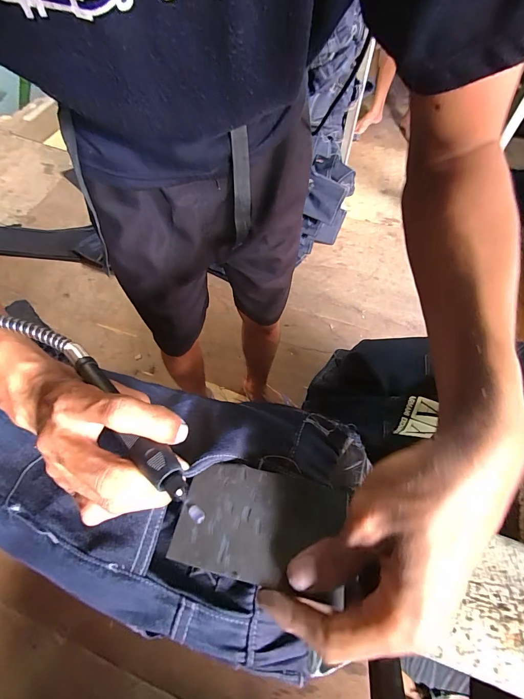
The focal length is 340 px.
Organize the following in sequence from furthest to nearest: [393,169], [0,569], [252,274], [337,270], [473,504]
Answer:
[393,169] > [337,270] > [0,569] > [252,274] > [473,504]

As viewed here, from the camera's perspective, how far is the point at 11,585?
1005 mm

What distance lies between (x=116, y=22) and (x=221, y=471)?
29.0 centimetres

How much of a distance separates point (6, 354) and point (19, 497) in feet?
0.362

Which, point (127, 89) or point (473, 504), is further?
point (127, 89)

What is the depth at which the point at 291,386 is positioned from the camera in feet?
4.361

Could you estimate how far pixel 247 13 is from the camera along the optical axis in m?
0.212

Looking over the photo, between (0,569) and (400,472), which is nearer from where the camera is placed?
(400,472)

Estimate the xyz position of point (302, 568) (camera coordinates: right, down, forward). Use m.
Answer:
(0.023, 0.127, 0.197)

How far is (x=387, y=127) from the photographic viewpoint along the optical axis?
86.09 inches

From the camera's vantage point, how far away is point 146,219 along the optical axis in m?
0.496

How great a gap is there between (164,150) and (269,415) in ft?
1.152

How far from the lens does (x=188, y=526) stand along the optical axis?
0.232 meters

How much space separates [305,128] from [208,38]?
30.6 centimetres

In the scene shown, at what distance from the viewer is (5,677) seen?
917 millimetres

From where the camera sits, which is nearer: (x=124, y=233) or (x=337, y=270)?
(x=124, y=233)

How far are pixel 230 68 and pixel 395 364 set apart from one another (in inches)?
23.50

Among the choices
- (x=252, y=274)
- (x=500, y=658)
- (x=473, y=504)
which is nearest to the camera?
(x=473, y=504)

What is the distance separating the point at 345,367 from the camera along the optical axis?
84.8 cm

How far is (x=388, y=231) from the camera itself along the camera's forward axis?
1.621 m

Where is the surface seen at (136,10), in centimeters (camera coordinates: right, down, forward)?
(-7.3, -19.7, 19.8)

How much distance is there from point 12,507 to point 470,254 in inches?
14.65

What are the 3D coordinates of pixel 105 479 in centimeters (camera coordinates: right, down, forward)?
(-8.3, 7.0, 18.2)
